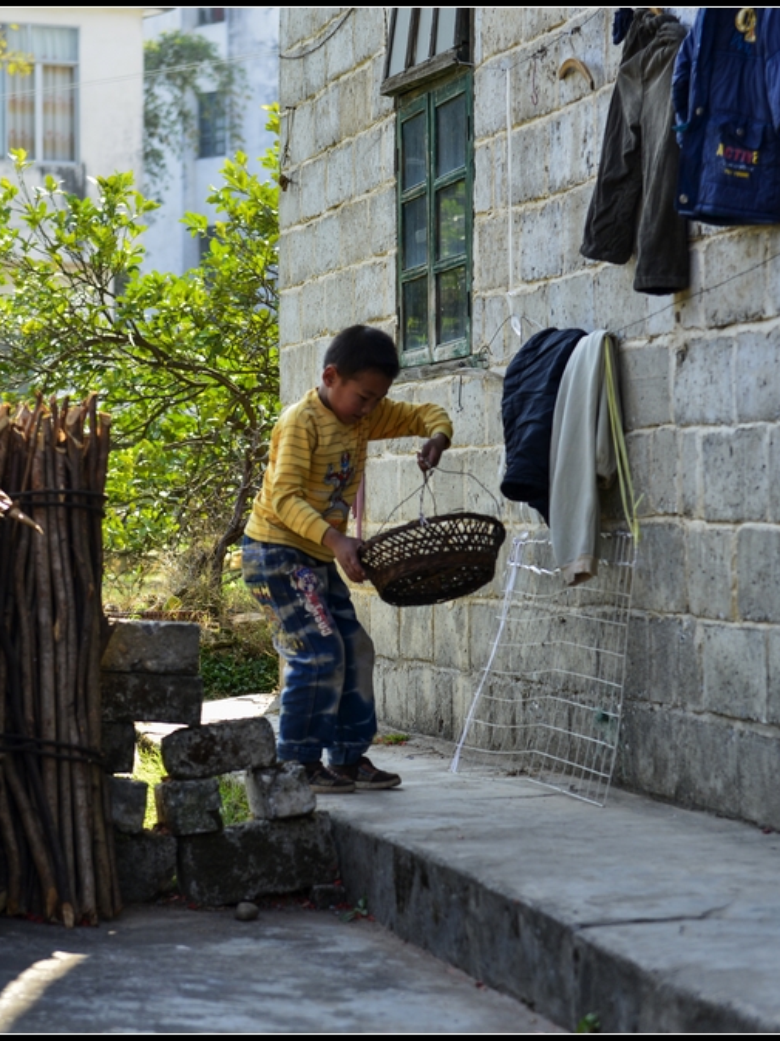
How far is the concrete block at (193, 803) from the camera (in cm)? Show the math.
Endpoints: (156, 807), (221, 807)
True size ≈ 21.7 cm
Size in the image = 221 − 156 = 65 px
Focal length ≈ 1640 px
Depth = focal length × true size ÷ size in the image = 1640 × 21.7 ÷ 65 = 547.5 cm
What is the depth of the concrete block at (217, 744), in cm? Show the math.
Endpoints: (161, 759), (275, 738)
True size ≈ 38.8 cm
Size in the image = √((275 − 161)² + (759 − 738)²) = 116 px
Depth = focal length × true size ÷ size in the image = 1640 × 38.8 ÷ 116 = 548.6 cm
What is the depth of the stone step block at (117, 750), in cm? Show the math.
Endpoints: (119, 721), (119, 773)
True size ≈ 18.1 cm
Size in the image = 773 − 721 = 52 px
Depth = focal length × true size ÷ size in the image = 1640 × 18.1 ÷ 52 = 570.8 cm
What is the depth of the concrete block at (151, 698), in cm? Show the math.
Endpoints: (101, 696), (202, 700)
True size ≈ 34.8 cm
Size in the image = √((202 − 101)² + (700 − 696)²) = 101 px
Depth = focal length × true size ÷ size in the image = 1640 × 34.8 ÷ 101 = 565.1 cm
